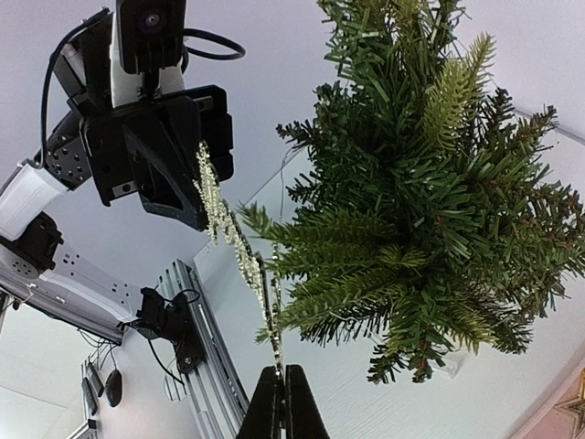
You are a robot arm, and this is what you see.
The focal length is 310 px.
Check which of the spot at [418, 111] and the spot at [16, 159] is farther from the camera. spot at [16, 159]
What's the depth to the spot at [363, 158] (cm)? Number only. 14.9
Of the spot at [465, 84] and the spot at [547, 95], which sits deeper in the scene? spot at [547, 95]
Can you tell how far the spot at [416, 103] is from the camera (cm)? Number only. 13.5
Camera distance of the spot at [411, 207] (cm)? Number only. 13.4
